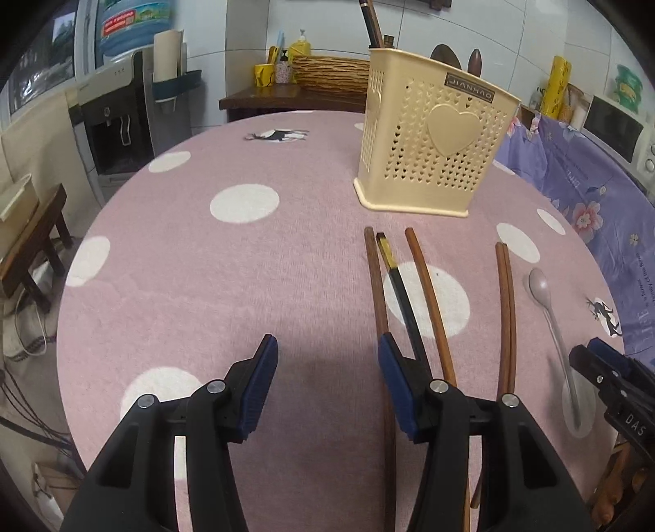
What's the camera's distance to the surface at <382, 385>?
13.3 centimetres
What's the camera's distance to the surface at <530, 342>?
15.5 centimetres
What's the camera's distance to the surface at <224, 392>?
7.6 centimetres
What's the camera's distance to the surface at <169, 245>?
18.8 centimetres
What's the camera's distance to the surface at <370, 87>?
18.2 centimetres
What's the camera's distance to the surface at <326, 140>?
36.0 centimetres
